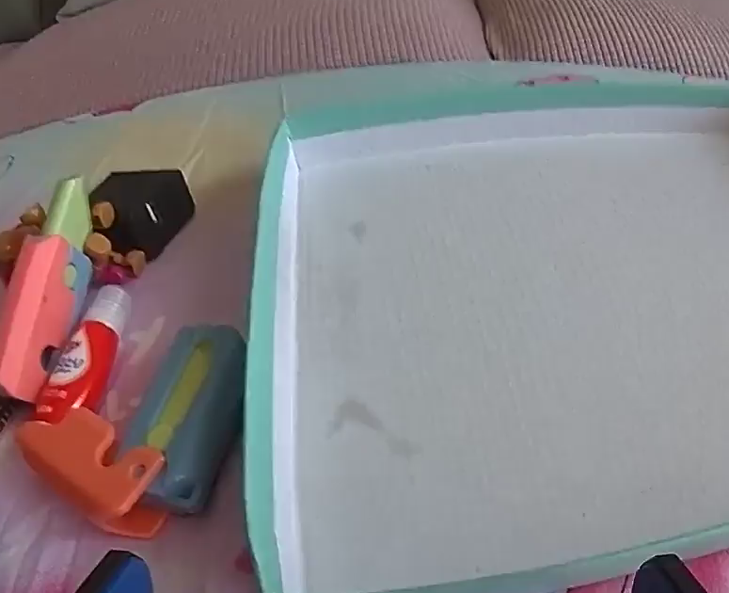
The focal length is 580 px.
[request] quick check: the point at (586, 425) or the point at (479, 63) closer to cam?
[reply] the point at (586, 425)
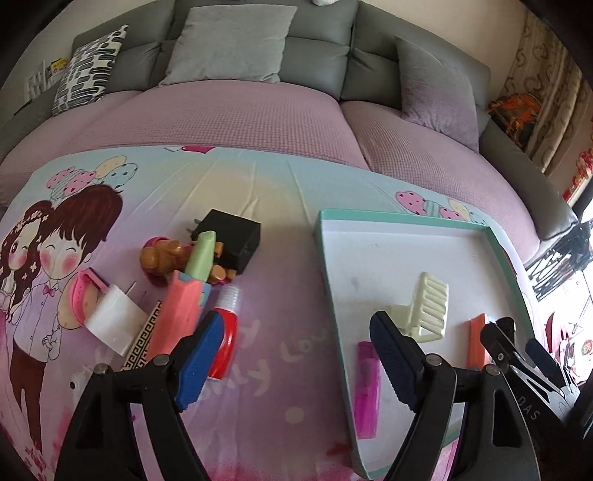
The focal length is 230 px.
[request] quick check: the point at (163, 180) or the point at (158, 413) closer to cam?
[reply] the point at (158, 413)
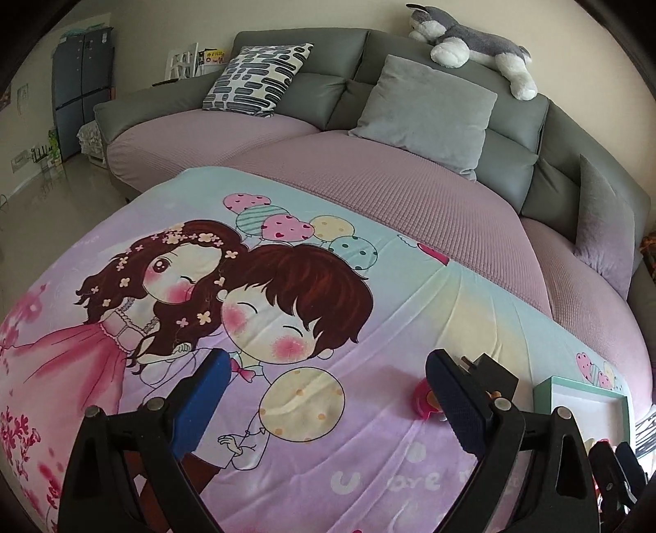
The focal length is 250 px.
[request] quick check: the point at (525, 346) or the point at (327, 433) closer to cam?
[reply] the point at (327, 433)
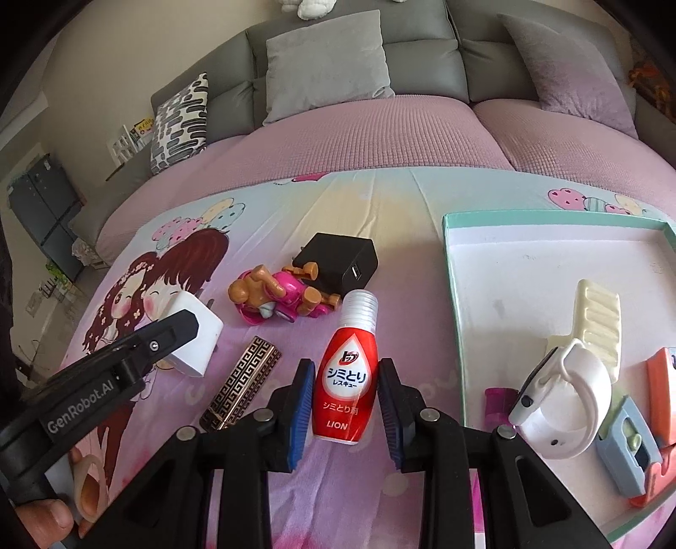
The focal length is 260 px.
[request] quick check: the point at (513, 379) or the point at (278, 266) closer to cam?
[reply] the point at (513, 379)
